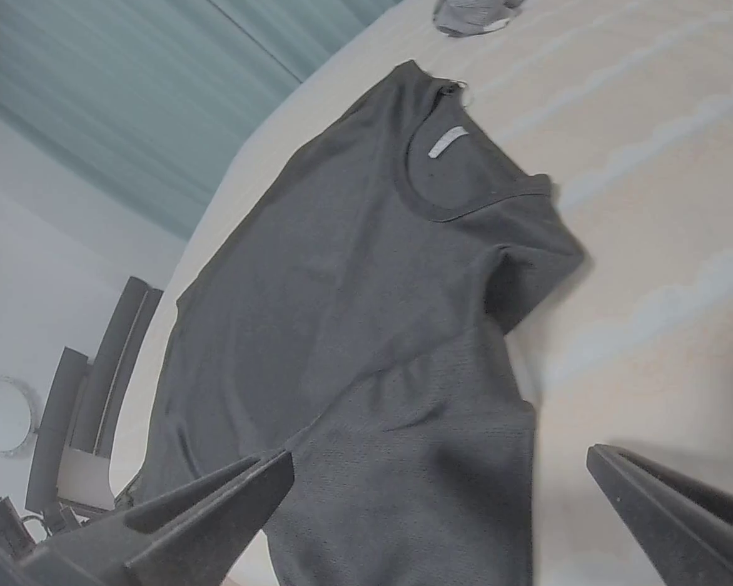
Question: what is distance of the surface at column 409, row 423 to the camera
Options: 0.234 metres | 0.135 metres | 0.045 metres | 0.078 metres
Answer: 0.135 metres

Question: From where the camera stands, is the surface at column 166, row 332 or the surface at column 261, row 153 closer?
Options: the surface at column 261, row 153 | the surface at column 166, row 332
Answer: the surface at column 166, row 332

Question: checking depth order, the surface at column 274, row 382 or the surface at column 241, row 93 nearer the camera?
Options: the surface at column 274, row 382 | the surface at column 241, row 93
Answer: the surface at column 274, row 382

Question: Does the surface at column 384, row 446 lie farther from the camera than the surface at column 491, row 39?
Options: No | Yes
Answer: No

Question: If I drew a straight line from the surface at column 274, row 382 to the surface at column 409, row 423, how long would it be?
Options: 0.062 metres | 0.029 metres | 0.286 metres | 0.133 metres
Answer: 0.133 metres

